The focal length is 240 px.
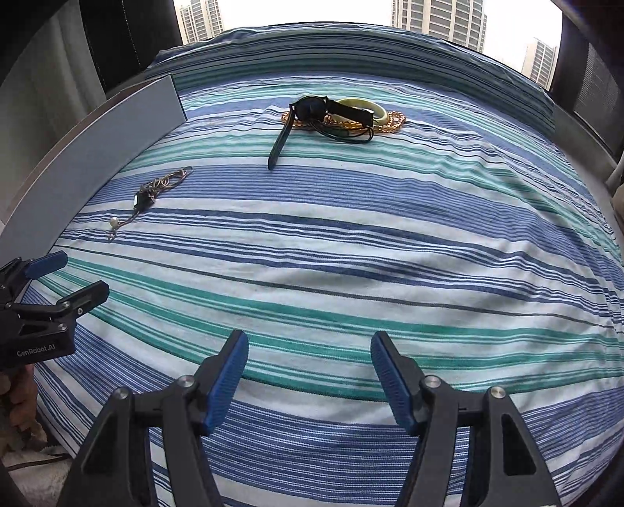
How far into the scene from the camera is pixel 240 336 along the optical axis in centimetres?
10.6

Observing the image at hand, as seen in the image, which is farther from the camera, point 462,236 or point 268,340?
point 462,236

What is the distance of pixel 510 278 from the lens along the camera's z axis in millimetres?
146

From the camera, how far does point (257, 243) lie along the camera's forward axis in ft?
0.578

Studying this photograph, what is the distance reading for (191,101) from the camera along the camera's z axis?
1.307 ft

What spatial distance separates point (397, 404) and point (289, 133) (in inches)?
11.39

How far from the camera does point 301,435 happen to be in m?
0.108

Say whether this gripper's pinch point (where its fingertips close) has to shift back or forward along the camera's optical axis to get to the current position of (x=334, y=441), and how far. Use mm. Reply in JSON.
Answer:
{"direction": "back", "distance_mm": 24}

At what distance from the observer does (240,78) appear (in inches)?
17.75

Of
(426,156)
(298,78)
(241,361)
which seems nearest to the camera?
(241,361)

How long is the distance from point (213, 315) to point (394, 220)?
15.2 centimetres

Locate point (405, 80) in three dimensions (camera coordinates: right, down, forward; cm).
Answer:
(21.9, -43.6, 40.5)

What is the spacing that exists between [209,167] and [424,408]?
28.1 cm

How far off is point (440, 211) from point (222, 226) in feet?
0.616

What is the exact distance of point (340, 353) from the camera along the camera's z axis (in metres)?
0.133

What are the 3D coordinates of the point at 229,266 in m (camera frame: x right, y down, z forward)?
(-0.061, 0.000, 0.168)

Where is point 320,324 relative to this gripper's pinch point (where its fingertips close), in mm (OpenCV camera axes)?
(4, -2, 14)

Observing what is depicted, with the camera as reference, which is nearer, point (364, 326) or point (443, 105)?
point (364, 326)

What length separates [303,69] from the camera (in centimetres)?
43.7

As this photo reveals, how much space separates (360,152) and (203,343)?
0.231 m

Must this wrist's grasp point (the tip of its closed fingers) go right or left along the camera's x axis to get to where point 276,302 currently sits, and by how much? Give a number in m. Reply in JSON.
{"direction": "left", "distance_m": 0.024}

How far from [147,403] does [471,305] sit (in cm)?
19.0

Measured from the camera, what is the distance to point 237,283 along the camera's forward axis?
160mm

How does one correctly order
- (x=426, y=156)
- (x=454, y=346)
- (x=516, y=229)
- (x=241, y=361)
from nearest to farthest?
(x=241, y=361)
(x=454, y=346)
(x=516, y=229)
(x=426, y=156)

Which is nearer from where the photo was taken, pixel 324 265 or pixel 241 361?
pixel 241 361

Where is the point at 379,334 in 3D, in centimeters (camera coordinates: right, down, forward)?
(3.2, 3.2, 10.9)

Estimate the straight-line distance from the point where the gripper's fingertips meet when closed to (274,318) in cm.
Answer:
3.0
